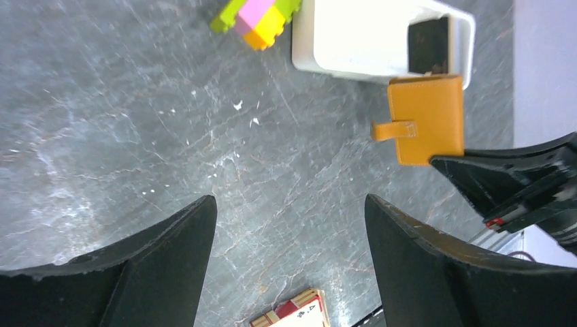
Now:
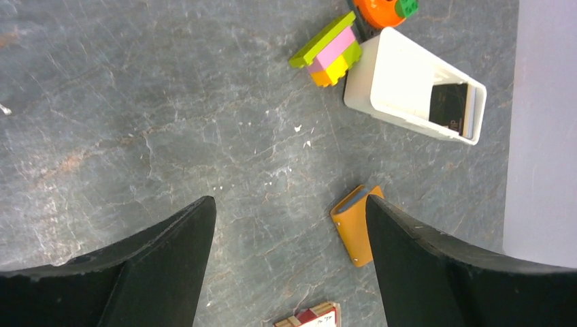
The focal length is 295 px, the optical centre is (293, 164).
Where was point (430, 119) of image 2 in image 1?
[409, 67]
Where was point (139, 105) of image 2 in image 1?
[16, 113]
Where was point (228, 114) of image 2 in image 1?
[142, 103]
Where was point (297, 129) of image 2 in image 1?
[237, 107]
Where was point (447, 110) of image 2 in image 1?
[428, 53]
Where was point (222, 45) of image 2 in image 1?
[112, 20]
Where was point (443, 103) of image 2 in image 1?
[423, 45]
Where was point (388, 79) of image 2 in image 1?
[348, 27]
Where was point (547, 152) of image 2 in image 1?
[559, 82]
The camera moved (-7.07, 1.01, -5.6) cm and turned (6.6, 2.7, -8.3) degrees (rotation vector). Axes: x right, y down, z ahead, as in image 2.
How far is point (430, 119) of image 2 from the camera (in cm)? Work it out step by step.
Same point in image 1: (409, 67)
Lens distortion: small
Corrected for the turn = (409, 67) rotated by (-6.6, -2.7, 8.3) degrees = (400, 120)
Disparity in x = 400 - 430 = -30 px
Pixels from centre = 400 - 293 = 107 px
Depth = (focal length × move right - pixels from centre × move ahead) / disparity = (295 × (-7.07) - 107 × (-5.6)) / (-30) = (-2085.65 - (-599.2)) / (-30) = -1486.45 / (-30) = 49.5 cm
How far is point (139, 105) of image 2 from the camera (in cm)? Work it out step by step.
Same point in image 1: (16, 113)
Lens distortion: small
Corrected for the turn = (16, 113) rotated by (-6.6, -2.7, 8.3) degrees = (3, 105)
Disparity in x = 3 - 139 = -136 px
Pixels from centre = 3 - 293 = -290 px
Depth = (focal length × move right - pixels from centre × move ahead) / disparity = (295 × (-7.07) - (-290) × (-5.6)) / (-136) = (-2085.65 - 1624) / (-136) = -3709.65 / (-136) = 27.3 cm
